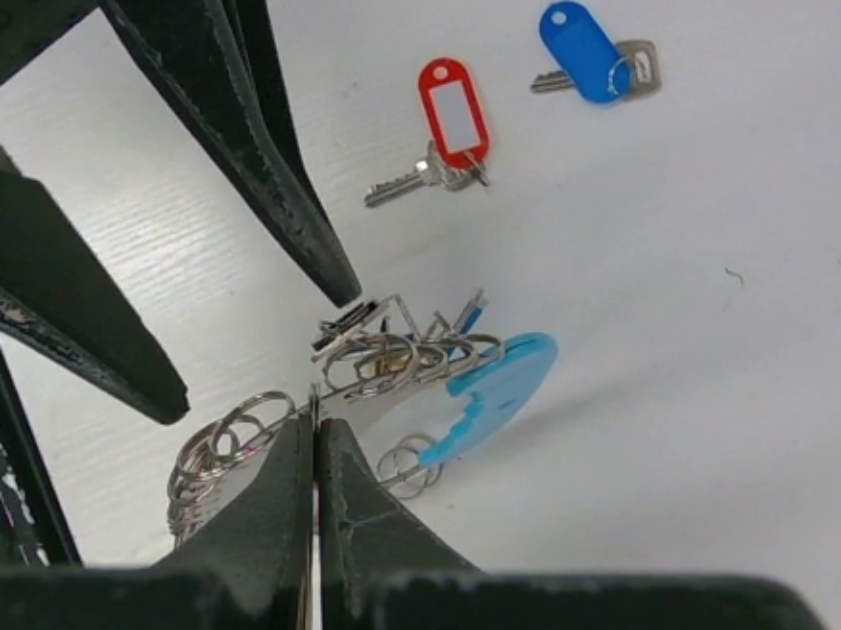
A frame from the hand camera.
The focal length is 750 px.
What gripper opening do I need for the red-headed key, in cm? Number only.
2.2
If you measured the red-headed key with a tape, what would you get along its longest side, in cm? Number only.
4.8
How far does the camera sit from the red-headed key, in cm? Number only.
31.7
